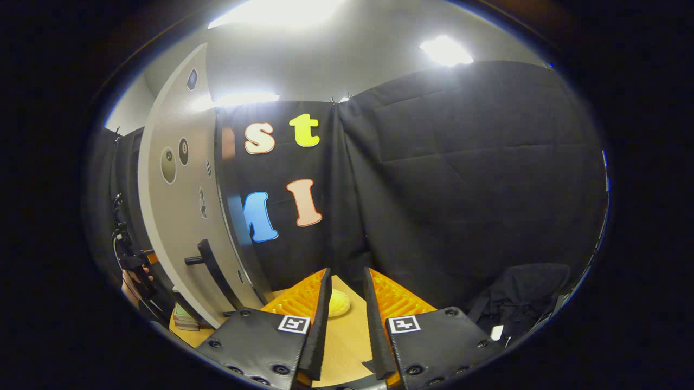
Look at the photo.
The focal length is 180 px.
Where along the depth axis is pixel (321, 241), counting from the camera in inches? Round it.

39

Where along the depth axis is pixel (475, 240), counting from the camera in inches? Round it.

26

Where along the depth axis is pixel (253, 263), counting from the camera in inches? Round it.

20

